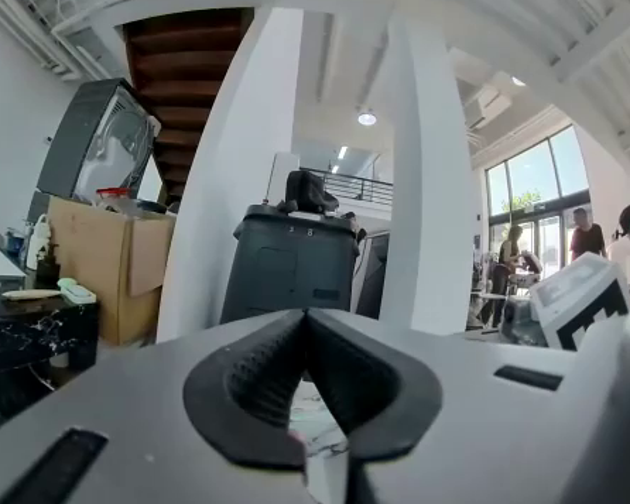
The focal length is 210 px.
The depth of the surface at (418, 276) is 0.589 meters.
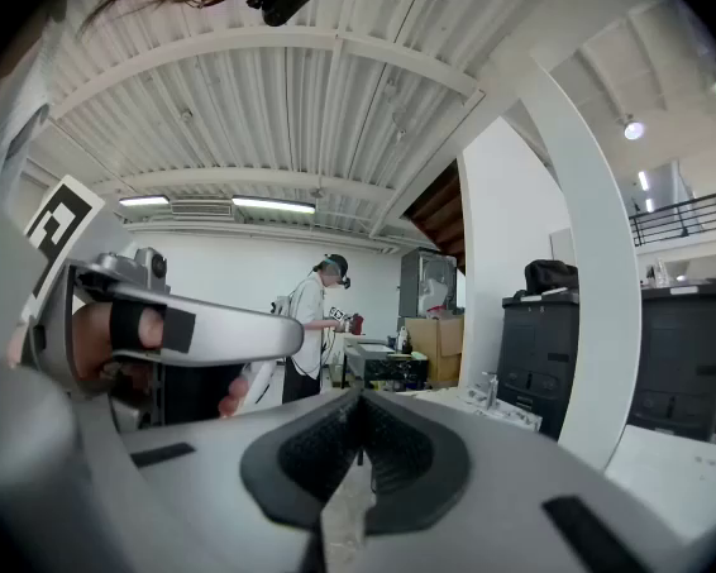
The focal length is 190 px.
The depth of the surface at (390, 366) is 1.221 meters.
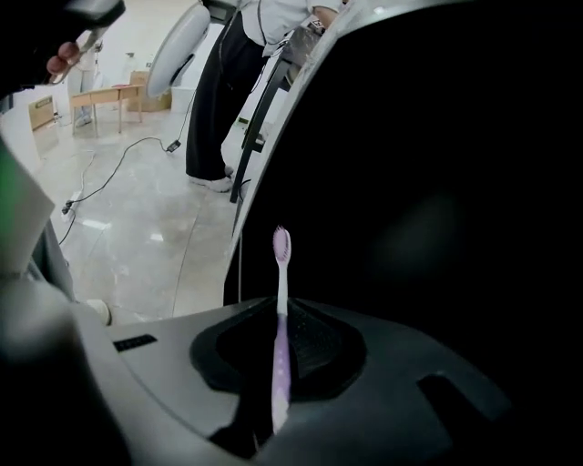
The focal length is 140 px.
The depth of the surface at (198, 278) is 0.429 meters.
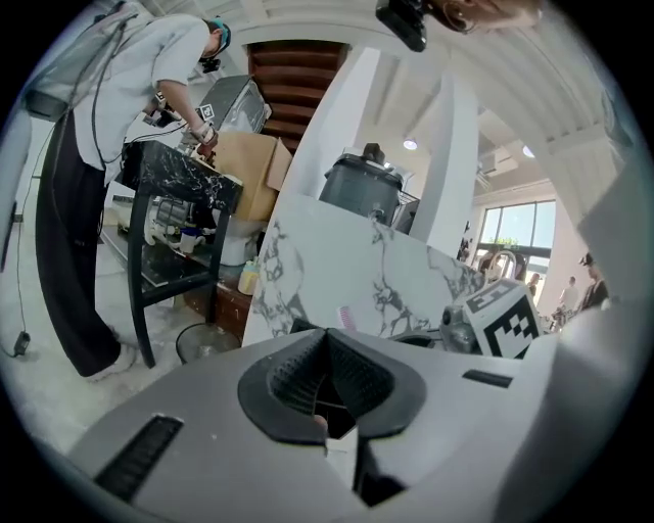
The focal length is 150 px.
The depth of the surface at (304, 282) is 0.263 meters.
